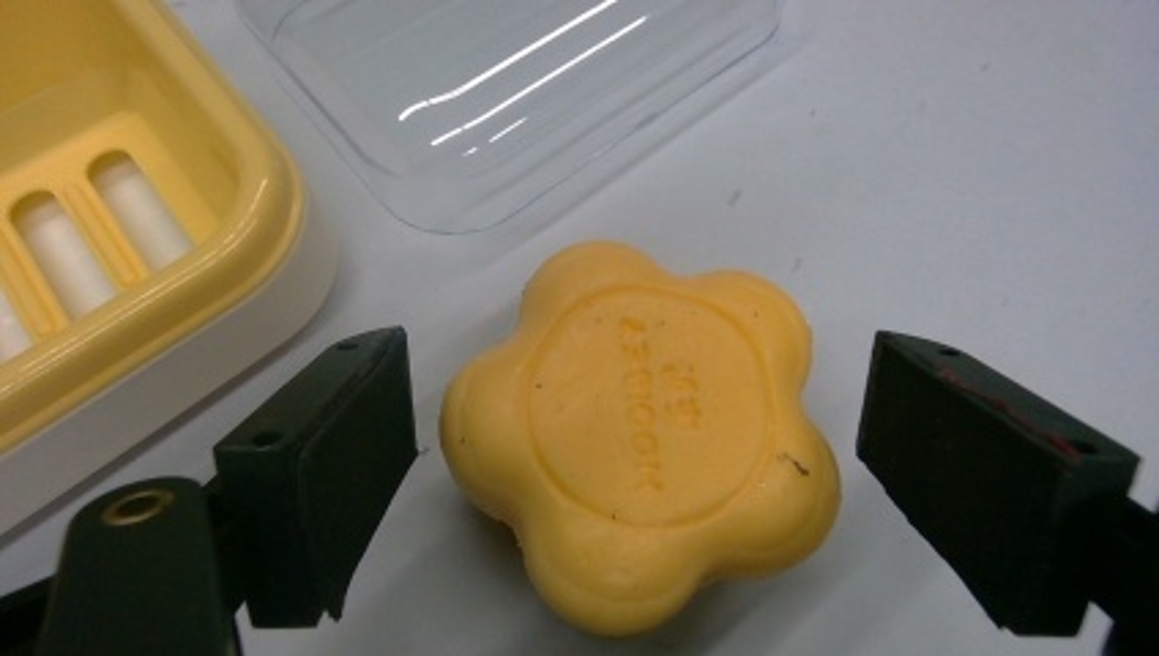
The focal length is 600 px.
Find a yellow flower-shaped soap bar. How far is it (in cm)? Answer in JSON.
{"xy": [632, 444], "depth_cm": 8.7}
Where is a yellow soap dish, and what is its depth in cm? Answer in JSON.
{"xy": [138, 159], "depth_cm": 13.6}
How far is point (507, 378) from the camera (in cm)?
9.1
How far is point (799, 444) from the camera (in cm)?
8.8
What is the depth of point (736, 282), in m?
0.10
